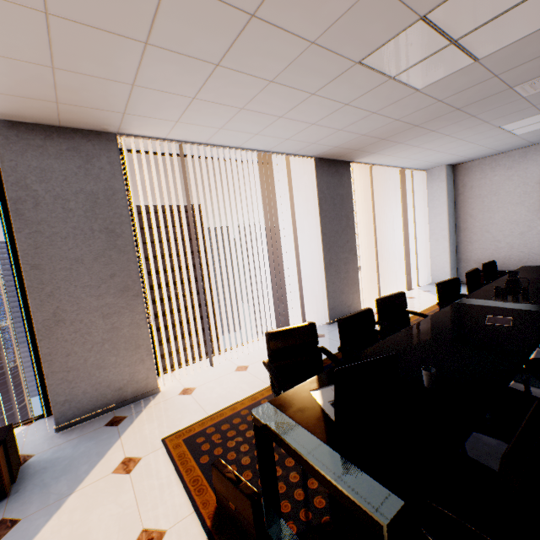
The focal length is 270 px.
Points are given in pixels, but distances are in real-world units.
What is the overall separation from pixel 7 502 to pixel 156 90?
10.9 ft

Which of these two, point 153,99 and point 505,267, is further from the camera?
point 505,267

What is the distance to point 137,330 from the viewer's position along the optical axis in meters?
3.12

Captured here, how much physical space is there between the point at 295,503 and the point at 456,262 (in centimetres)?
731

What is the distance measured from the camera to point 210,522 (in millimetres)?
1638

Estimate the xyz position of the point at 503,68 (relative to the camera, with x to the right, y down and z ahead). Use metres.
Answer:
(2.18, -1.88, 2.52)

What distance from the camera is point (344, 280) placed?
522cm

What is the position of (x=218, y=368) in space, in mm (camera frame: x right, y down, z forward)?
(-717, 1358, 3730)

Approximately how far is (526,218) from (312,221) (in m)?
4.86

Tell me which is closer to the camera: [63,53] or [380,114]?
[63,53]

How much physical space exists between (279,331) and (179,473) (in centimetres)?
130

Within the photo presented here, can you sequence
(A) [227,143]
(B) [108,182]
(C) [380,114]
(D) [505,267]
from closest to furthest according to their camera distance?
(B) [108,182] → (C) [380,114] → (A) [227,143] → (D) [505,267]

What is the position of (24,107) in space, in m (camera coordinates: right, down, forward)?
(-2.07, -1.37, 2.28)

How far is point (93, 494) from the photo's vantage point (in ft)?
6.39

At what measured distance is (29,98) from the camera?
85.1 inches

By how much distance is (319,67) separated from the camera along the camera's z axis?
2.19 m

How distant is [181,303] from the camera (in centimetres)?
6022

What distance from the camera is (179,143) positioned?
3.36m

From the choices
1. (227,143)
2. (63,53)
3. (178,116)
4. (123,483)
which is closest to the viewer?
(63,53)

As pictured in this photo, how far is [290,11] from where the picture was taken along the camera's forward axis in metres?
1.62

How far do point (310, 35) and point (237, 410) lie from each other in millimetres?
3186

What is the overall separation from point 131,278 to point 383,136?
397cm
